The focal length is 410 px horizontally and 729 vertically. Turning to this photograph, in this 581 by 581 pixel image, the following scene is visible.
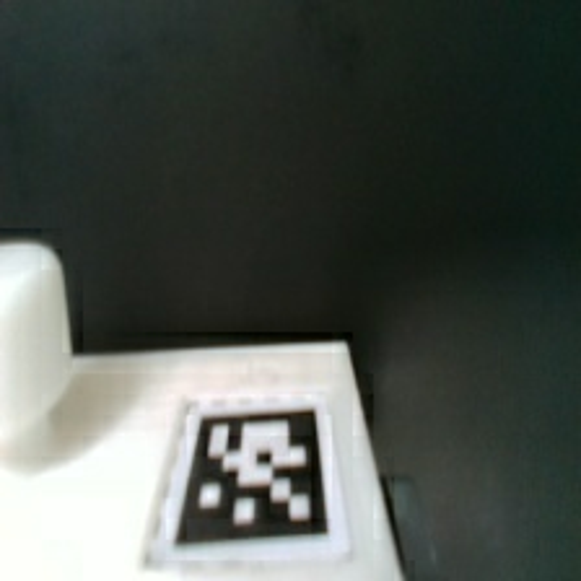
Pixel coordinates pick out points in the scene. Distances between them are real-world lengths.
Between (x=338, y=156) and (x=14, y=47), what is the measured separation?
66 mm

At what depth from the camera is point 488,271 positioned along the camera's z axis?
9.3cm

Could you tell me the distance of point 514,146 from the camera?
0.088 m

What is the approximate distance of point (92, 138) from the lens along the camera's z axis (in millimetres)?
84

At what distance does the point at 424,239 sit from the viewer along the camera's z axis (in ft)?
0.298

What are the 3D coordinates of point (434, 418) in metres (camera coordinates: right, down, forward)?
(0.033, 0.018, 0.098)

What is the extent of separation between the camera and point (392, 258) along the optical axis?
0.299 feet

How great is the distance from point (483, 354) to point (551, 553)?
0.038 metres

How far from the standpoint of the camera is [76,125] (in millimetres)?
84

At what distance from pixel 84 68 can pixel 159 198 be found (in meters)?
0.020

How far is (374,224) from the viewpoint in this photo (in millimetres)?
90

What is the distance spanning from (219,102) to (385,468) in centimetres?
6.1

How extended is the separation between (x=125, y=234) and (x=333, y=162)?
0.045 metres

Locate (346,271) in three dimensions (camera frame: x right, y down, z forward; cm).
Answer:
(1.2, -0.2, 9.1)

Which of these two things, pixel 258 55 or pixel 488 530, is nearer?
pixel 258 55

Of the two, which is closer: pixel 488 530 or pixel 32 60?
pixel 32 60

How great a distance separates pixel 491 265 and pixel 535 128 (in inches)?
0.73

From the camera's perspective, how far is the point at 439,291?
9.3 cm

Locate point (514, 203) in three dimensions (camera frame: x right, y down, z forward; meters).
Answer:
(0.048, -0.010, 0.090)

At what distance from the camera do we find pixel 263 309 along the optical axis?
0.092 m
